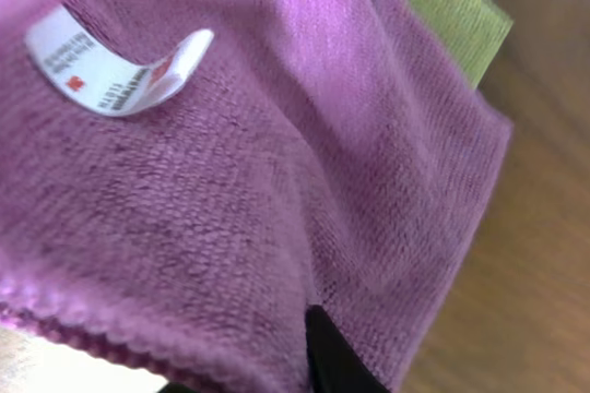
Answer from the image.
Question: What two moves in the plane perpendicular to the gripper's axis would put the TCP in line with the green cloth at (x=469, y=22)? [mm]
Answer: Right by 78 mm, up by 73 mm.

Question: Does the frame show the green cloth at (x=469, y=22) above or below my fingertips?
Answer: Above.

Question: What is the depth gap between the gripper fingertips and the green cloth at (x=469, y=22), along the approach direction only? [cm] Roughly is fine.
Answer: 9 cm.

